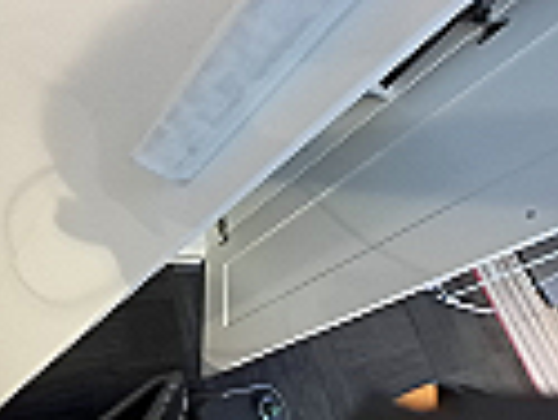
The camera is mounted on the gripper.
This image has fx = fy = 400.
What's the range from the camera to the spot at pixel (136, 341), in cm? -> About 103 centimetres.
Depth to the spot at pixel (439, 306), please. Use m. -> About 2.22 metres.
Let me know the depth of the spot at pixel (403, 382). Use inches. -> About 67 inches.
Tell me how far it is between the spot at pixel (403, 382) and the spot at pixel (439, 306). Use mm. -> About 662 millimetres.
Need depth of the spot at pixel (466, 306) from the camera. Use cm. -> About 243 centimetres.
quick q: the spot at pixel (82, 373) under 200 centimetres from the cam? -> Yes.
